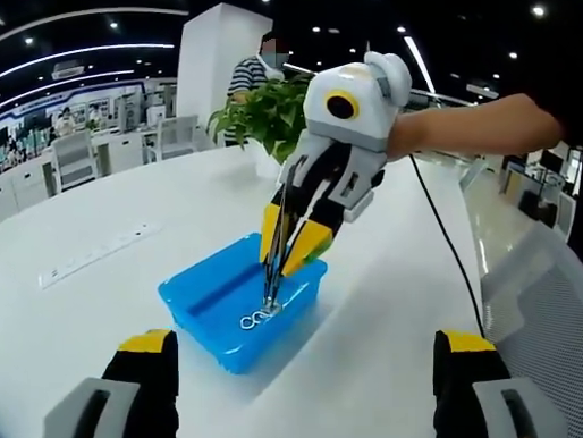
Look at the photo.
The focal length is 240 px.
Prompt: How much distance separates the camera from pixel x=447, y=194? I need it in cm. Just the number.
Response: 81.5

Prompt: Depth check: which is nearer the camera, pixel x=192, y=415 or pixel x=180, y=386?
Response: pixel x=192, y=415

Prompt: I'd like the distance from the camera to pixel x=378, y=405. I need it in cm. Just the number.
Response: 16.5

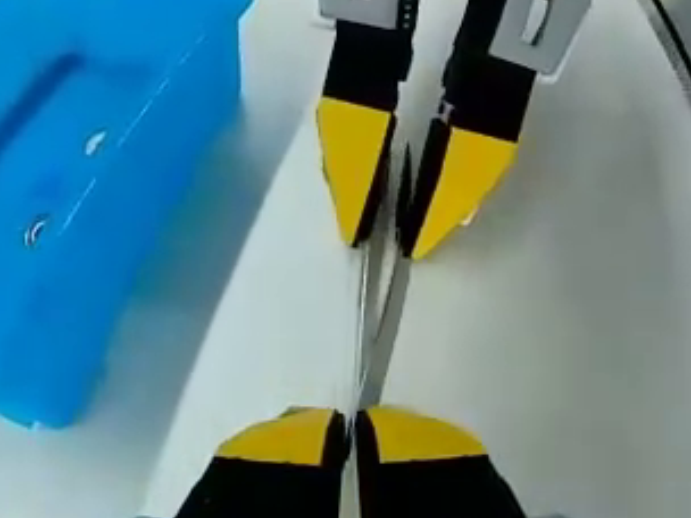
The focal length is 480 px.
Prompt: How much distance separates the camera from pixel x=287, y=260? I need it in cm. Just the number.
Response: 15.7

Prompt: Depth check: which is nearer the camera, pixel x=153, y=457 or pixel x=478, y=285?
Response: pixel x=153, y=457

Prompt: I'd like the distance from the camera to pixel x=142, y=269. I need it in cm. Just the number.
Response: 14.7

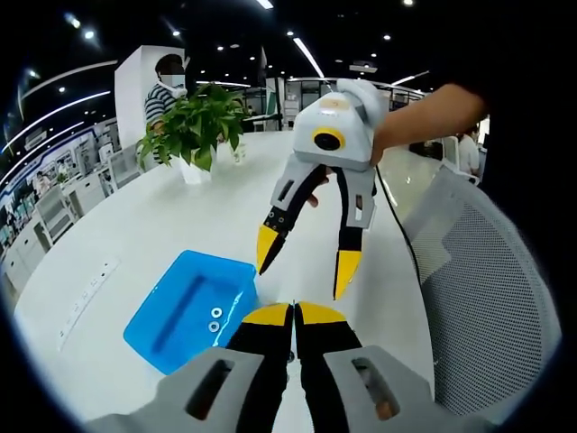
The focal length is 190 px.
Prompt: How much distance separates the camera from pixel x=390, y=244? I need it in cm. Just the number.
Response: 32.9

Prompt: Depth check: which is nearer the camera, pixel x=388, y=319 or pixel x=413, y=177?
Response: pixel x=388, y=319

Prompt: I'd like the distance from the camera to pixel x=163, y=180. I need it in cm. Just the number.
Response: 68.8

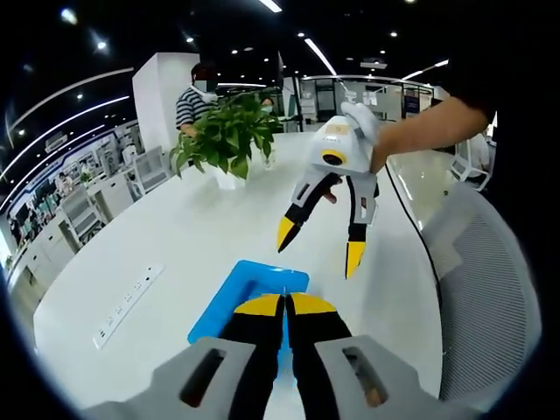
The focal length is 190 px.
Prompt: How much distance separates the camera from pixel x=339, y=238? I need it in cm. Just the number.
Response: 39.5

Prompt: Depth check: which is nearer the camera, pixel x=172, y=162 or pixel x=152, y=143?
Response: pixel x=172, y=162

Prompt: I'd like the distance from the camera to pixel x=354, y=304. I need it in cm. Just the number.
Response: 25.5

